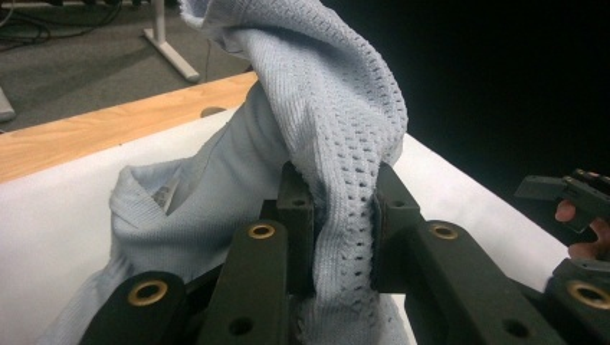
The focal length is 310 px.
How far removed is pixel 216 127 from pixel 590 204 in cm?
43.9

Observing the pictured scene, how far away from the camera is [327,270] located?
0.265 feet

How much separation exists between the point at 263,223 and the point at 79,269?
275 mm

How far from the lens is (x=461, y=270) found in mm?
60

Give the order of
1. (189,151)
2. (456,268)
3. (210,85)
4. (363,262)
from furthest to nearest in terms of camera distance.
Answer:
(210,85) > (189,151) > (363,262) > (456,268)

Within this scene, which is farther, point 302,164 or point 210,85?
point 210,85

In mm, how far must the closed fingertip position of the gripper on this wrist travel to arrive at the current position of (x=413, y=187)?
381

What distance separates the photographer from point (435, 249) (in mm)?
67

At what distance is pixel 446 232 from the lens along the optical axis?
74mm

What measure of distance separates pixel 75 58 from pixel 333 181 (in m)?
1.826

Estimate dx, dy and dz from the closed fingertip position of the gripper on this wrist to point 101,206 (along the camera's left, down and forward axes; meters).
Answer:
(0.214, 0.026, 0.199)

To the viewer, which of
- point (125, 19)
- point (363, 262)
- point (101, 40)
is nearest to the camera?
point (363, 262)

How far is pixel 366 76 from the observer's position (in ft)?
0.369

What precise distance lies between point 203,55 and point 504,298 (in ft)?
6.366

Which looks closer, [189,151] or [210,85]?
[189,151]

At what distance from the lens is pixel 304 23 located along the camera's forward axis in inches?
4.10

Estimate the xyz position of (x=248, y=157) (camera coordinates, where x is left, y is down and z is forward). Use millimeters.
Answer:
(26, -7, 142)

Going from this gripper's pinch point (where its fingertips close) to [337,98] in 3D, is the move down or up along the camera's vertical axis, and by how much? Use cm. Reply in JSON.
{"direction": "up", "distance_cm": 3.2}

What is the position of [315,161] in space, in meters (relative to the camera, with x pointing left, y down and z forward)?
(-0.003, -0.003, 0.087)

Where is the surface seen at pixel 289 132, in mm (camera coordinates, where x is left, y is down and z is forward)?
(5, -12, 94)

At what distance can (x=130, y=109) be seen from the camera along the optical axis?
1.468ft

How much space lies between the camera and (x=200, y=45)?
1831 millimetres

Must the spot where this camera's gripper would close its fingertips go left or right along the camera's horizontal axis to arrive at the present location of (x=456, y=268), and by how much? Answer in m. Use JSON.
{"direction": "right", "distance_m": 0.020}

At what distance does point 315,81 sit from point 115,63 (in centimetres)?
174.0

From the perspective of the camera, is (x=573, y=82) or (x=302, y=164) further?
(x=573, y=82)

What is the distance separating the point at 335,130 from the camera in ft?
0.306
